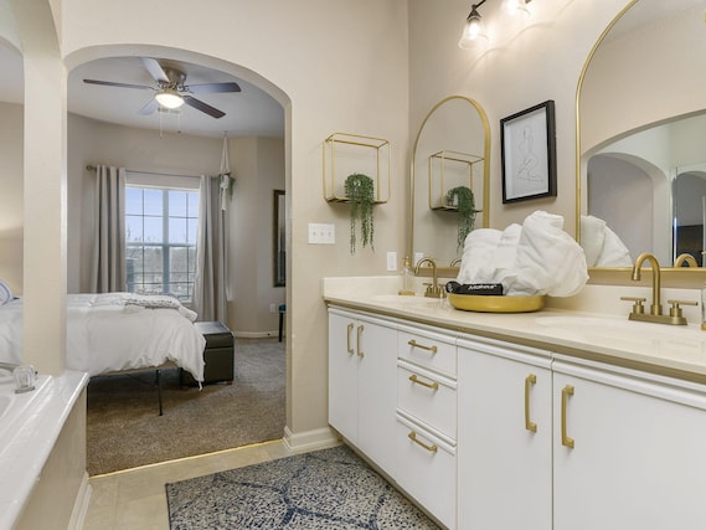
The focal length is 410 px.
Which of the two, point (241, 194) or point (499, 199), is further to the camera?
point (241, 194)

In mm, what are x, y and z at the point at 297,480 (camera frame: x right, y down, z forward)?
(-267, 1032, 1974)

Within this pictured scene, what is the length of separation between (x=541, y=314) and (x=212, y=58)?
6.64ft

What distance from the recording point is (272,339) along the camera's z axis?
5.61 metres

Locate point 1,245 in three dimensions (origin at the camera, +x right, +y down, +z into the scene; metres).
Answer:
(-3.88, -0.22, 4.60)

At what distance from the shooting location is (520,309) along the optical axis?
1.57m

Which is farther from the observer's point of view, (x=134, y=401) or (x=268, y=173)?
(x=268, y=173)

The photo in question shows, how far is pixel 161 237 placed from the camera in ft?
19.0

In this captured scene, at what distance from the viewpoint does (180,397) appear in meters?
3.25

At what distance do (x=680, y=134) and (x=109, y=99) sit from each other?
5.05 metres

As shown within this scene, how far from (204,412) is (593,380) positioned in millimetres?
2632

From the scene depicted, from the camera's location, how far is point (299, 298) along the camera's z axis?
2351mm

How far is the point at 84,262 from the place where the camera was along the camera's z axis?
520cm

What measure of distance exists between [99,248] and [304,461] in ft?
14.4

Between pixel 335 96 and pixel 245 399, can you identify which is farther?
pixel 245 399

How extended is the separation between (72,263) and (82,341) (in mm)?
2884

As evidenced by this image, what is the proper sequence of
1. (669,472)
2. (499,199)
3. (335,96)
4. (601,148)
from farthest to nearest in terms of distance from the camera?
1. (335,96)
2. (499,199)
3. (601,148)
4. (669,472)

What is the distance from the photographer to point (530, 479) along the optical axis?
1.12 meters

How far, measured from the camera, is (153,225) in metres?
5.75

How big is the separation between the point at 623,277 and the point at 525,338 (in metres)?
0.65

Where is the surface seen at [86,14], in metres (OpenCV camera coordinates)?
(-1.20, -1.13, 1.87)

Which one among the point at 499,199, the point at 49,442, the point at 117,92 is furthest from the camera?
the point at 117,92

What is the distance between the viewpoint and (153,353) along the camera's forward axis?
9.44ft
